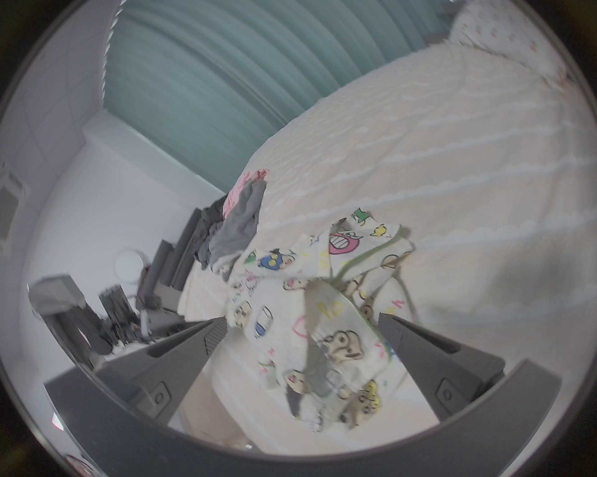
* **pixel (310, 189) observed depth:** 35.8 cm
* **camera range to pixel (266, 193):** 55.3 cm
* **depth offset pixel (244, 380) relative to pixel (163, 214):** -165.1 cm
